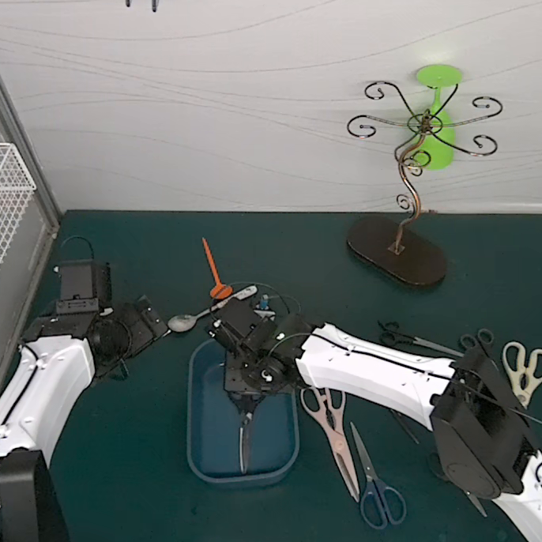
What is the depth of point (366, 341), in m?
0.66
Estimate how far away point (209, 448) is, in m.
0.90
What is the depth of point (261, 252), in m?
1.18
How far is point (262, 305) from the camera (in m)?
0.88
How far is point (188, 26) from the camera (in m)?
0.95
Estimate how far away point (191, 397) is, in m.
0.90
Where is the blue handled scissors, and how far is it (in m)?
(382, 503), 0.849 m
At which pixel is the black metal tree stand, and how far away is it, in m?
(406, 253), 1.151 m
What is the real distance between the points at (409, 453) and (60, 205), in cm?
88.2
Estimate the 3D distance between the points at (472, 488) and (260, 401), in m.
0.43
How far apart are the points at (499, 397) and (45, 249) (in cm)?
101.1
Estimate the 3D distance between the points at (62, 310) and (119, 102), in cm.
50.2
